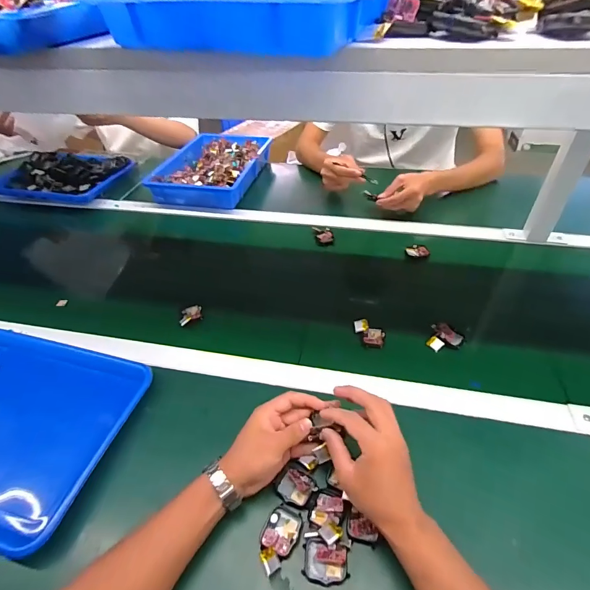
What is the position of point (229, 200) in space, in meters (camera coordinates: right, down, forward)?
(-0.157, -0.227, 0.886)

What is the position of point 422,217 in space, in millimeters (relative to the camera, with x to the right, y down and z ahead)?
(334, -204, 968)

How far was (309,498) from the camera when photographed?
0.425m

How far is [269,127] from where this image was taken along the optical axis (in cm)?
246.2

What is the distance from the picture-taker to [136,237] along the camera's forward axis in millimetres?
1175

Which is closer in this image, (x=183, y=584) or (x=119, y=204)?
(x=183, y=584)

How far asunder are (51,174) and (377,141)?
0.931m

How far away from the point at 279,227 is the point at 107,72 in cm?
57.0

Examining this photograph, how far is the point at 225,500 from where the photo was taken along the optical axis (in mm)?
393

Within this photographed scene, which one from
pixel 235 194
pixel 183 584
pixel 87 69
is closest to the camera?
pixel 87 69

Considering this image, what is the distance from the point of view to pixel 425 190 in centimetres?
82.1

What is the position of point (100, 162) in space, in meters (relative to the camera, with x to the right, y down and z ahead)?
(-0.538, -0.365, 1.019)

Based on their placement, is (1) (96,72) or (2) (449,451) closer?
(1) (96,72)

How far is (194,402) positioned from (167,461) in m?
0.084

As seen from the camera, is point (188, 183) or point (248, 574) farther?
point (188, 183)

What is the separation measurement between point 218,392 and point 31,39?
456 millimetres

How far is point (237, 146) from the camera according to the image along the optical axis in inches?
42.02

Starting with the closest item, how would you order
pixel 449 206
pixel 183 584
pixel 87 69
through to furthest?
1. pixel 87 69
2. pixel 183 584
3. pixel 449 206

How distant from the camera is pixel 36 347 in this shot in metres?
0.629

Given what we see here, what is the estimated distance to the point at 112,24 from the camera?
290 millimetres

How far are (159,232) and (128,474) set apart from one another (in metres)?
0.883

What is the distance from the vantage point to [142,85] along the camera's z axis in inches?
12.97

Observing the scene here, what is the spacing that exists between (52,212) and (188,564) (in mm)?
1201
